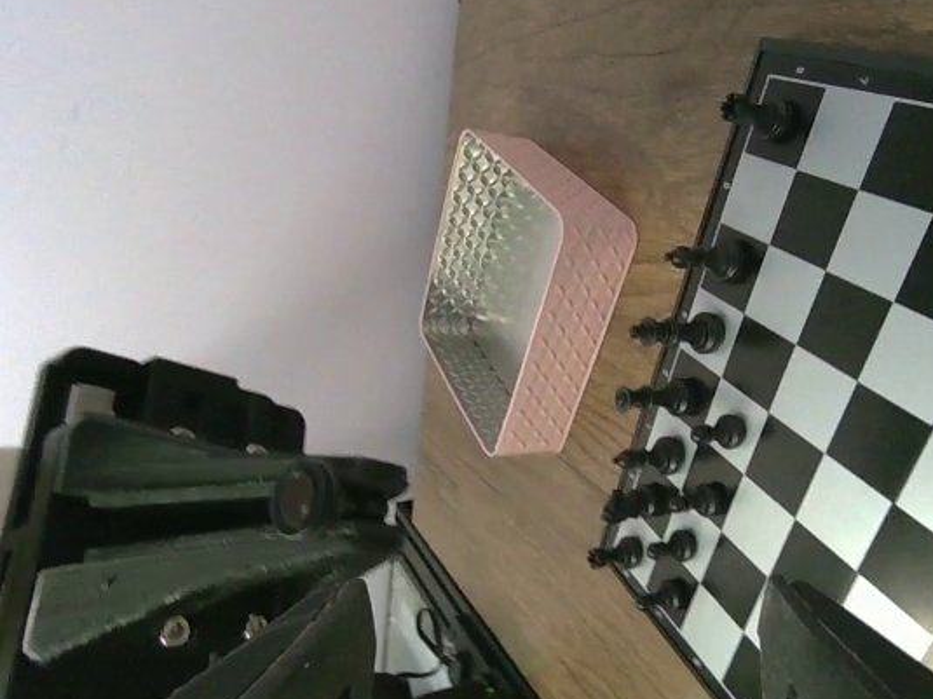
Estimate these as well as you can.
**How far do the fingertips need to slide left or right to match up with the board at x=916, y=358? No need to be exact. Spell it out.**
Right twelve centimetres

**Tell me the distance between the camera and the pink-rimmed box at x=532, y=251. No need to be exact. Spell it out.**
Forty-nine centimetres

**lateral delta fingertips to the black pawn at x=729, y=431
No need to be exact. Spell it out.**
Right seven centimetres

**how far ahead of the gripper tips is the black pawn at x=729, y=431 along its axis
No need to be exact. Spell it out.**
Nineteen centimetres

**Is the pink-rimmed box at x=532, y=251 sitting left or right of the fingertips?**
Left

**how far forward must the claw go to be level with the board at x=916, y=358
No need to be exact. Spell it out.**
Fourteen centimetres

